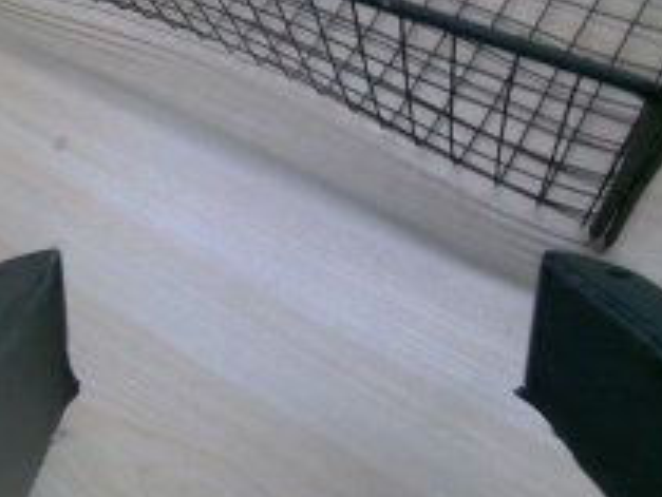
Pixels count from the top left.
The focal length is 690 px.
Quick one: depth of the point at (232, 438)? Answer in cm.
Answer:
19.9 cm
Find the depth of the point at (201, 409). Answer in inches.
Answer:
8.0 in
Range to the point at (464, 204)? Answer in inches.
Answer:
8.4 in
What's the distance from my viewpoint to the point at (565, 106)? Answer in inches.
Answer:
8.5 in
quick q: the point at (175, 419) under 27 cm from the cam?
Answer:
yep
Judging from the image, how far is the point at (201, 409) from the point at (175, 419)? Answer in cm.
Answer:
0.8 cm
